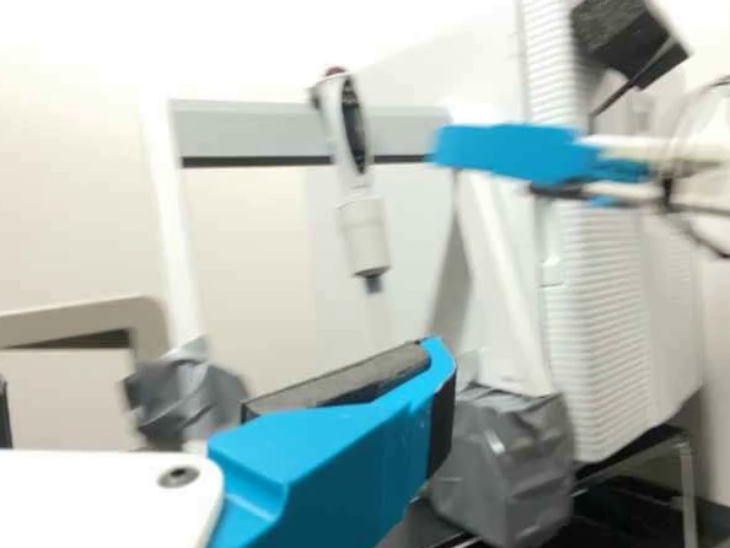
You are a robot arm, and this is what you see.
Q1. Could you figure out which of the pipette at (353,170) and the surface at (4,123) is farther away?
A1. surface at (4,123)

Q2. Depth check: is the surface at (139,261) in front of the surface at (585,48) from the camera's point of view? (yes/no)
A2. no

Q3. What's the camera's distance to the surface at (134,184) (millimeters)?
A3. 1236

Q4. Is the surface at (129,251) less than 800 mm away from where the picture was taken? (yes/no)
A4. no

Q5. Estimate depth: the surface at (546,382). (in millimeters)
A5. 447

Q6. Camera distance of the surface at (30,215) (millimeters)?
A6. 1151

